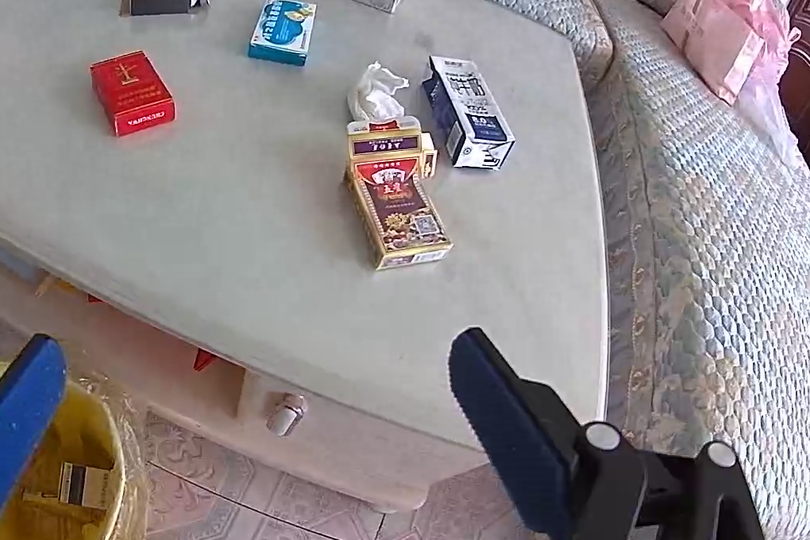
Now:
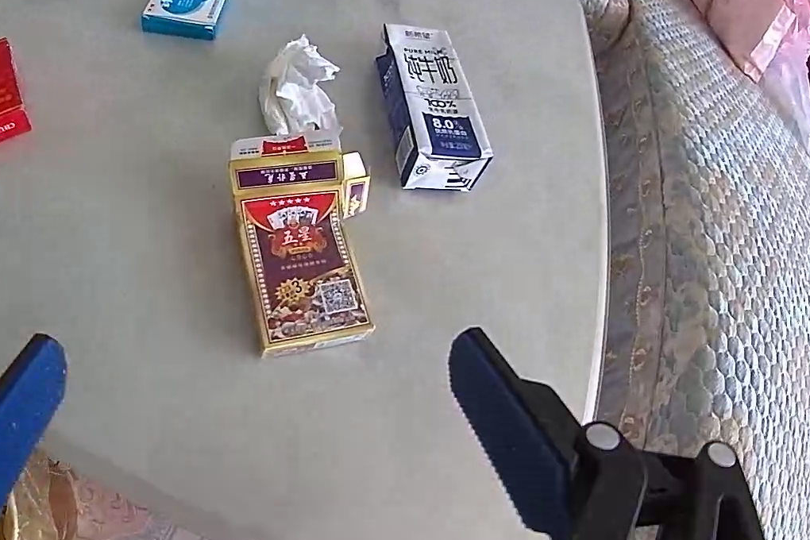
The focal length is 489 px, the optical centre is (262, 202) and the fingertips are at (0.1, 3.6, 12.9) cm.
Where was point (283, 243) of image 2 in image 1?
[384, 192]
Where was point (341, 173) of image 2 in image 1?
[420, 145]
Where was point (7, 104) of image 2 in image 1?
[158, 97]
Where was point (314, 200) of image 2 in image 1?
[403, 164]
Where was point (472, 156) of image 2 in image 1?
[501, 140]
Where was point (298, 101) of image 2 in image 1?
[379, 105]
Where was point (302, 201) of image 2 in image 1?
[395, 164]
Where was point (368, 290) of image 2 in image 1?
[443, 222]
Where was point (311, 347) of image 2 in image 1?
[412, 259]
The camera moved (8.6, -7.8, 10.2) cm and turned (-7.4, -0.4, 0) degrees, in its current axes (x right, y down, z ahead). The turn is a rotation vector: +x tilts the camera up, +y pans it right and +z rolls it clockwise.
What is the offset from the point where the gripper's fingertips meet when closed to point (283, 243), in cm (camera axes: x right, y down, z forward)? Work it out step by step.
Same point in image 1: (384, 192)
Lens distortion: small
Without the rotation = (384, 192) rotated by (7.4, 0.4, 0) degrees = (389, 128)
Parallax in y = 128 − 243 = -115 px
Pixels from centre = 128 − 202 = -74 px
Depth = (focal length × move down − pixels from centre × move ahead) ÷ parallax = (489 × (-7.8) − (-74) × 10.2) ÷ (-115) = (-3814.2 − (-754.8)) ÷ (-115) = -3059.4 ÷ (-115) = 26.6 cm
Right of the camera = (x − centre x) × depth ÷ focal length = (283 − 262) × 26.6 ÷ 489 = 1.1 cm
Down from the camera = (y − centre y) × depth ÷ focal length = (243 − 202) × 26.6 ÷ 489 = 2.2 cm
From the fingertips = (right, down, depth) − fingertips = (1.1, 2.2, 26.6) − (0.1, 3.6, 12.9) = (1.0, -1.4, 13.7) cm
Between the fingers? no
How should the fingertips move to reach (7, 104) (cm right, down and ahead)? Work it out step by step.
Same point in image 1: (158, 97)
Lens distortion: too large to triangulate
Depth by eye ≈ 29.5 cm
Right of the camera ≈ -17.3 cm
Down from the camera ≈ -6.7 cm
From the fingertips = (right, down, depth) − fingertips = (-17.3, -6.7, 29.5) − (0.1, 3.6, 12.9) = (-17.4, -10.3, 16.6) cm
Between the fingers? no
